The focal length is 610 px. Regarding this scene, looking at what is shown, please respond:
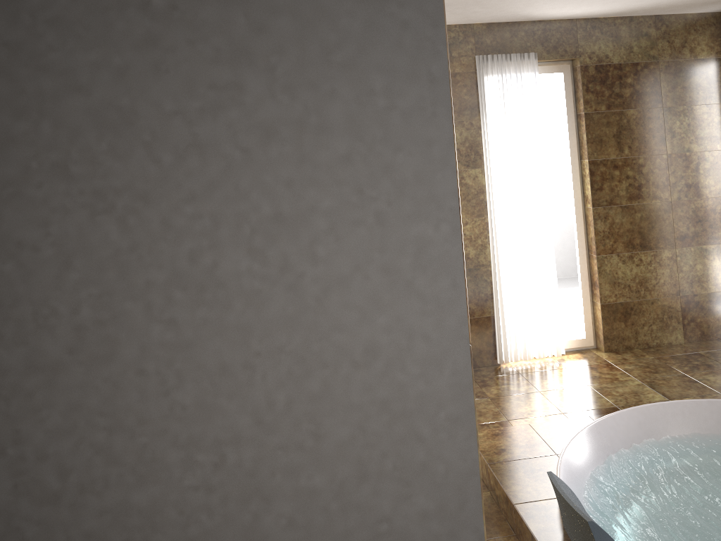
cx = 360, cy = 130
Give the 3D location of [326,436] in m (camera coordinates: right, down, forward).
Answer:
(-0.03, 0.25, 0.50)

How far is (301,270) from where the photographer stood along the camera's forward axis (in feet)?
1.67

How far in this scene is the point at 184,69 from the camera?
1.65ft

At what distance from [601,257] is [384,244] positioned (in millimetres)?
4476

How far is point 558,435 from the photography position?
9.97 feet

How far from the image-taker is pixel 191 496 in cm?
49

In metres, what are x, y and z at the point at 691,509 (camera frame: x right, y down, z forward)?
(1.32, 1.51, 2.43)

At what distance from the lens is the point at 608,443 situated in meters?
2.92

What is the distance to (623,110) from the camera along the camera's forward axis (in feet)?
15.1

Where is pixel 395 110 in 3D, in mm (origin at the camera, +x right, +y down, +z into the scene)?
(30, -17, 523)

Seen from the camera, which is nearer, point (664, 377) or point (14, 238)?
point (14, 238)

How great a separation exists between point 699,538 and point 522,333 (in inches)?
83.7

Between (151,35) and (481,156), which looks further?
(481,156)

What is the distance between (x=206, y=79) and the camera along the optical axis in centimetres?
51

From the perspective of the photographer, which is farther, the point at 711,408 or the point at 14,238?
the point at 711,408

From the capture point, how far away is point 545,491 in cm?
257

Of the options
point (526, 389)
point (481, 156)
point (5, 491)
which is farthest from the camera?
point (481, 156)

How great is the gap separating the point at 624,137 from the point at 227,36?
15.1 ft

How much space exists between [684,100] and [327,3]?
4855 millimetres

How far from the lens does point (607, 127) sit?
4588 mm

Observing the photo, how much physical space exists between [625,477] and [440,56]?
9.55 feet

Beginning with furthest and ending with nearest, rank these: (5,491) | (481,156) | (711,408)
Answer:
(481,156) → (711,408) → (5,491)

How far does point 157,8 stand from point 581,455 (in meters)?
3.01
